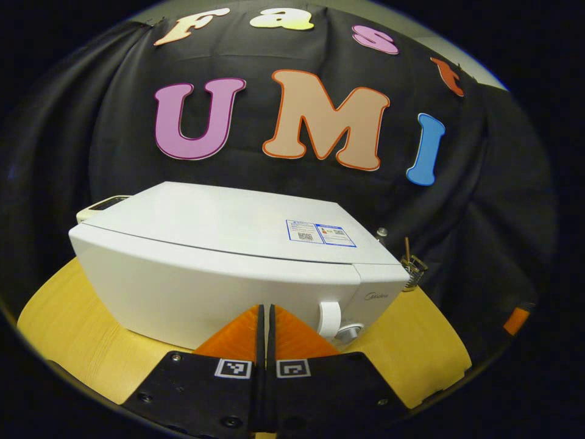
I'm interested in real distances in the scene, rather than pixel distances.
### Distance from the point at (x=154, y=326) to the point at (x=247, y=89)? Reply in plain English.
About 15.3 inches, straight-line.

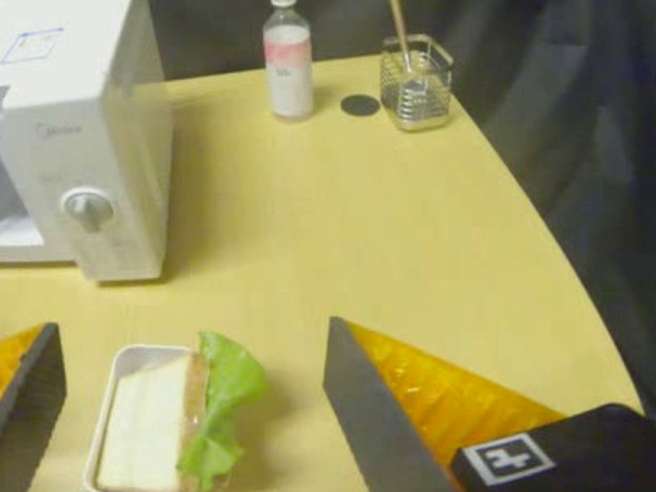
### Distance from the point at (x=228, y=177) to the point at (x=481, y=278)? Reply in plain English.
About 12.5 inches, straight-line.

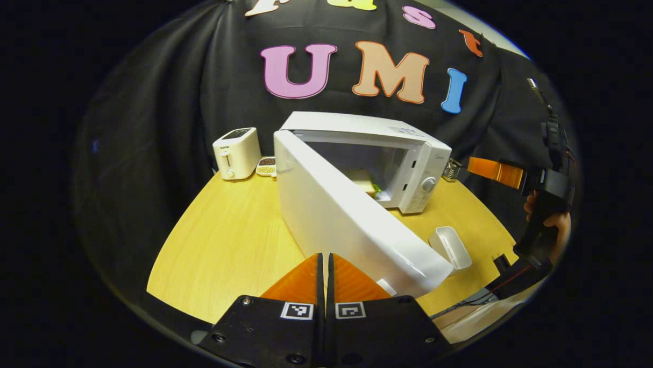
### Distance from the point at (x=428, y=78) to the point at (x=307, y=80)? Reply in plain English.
About 12.7 inches, straight-line.

